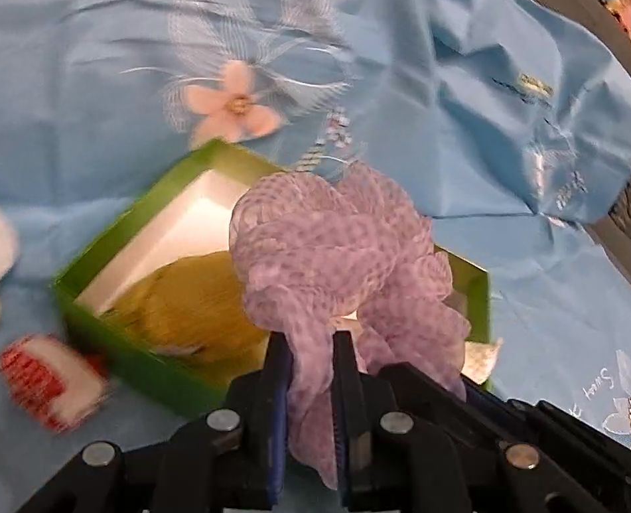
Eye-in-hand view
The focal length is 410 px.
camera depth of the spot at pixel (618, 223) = 98.5 cm
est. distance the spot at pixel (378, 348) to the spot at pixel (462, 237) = 43.1 cm
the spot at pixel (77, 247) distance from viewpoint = 30.3 cm
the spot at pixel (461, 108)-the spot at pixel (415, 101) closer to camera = the spot at pixel (415, 101)
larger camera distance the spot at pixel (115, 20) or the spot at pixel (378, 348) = the spot at pixel (115, 20)
